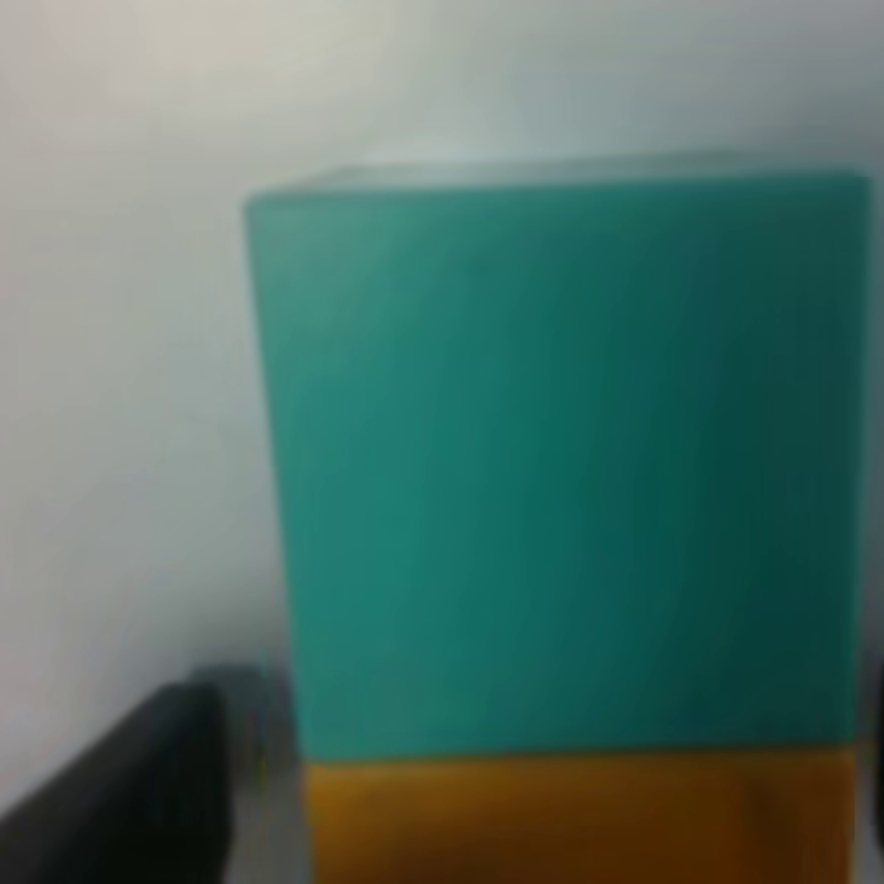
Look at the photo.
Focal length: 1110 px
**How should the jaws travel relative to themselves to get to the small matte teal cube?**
Right by 0.0 cm, up by 4.7 cm and back by 2.3 cm

